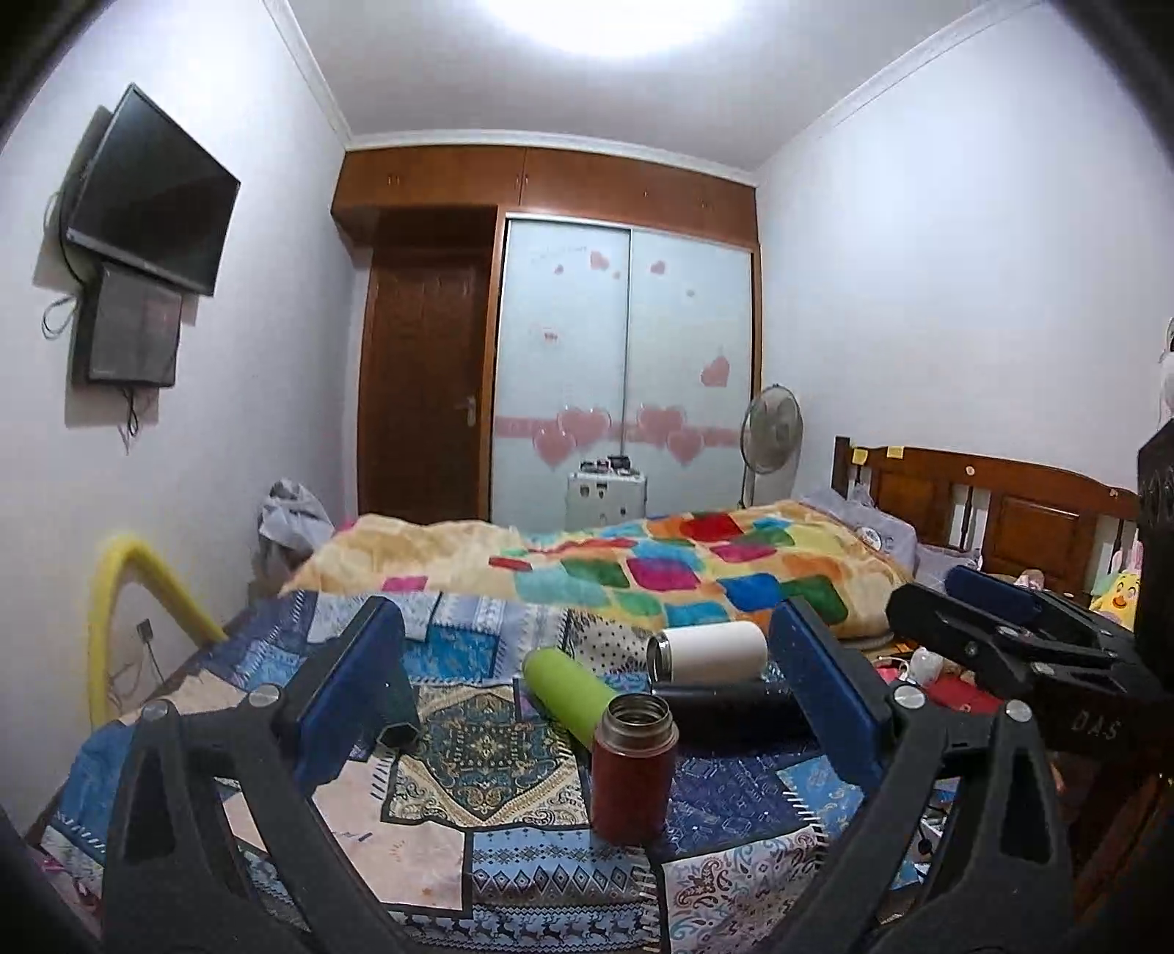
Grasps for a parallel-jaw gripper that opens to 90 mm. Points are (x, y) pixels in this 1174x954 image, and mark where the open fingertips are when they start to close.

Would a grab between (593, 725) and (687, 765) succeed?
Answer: Yes

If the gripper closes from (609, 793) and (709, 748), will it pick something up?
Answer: No

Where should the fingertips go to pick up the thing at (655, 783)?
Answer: [[579, 740], [691, 749]]

